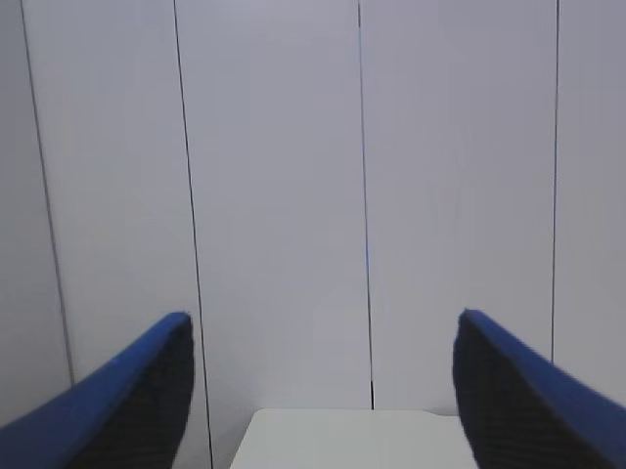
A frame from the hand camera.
measured depth of pixel column 482, row 391 - 103 mm
pixel column 369, row 271 depth from viewpoint - 1088 mm
pixel column 158, row 339-pixel column 540, row 172 closer to camera - pixel column 158, row 339
pixel column 350, row 448 camera range - 994 mm
pixel column 289, row 224 camera distance - 1087 mm
pixel column 582, row 301 camera range - 1053 mm
est. distance pixel column 582, row 301 to pixel column 158, row 339 - 1144 mm
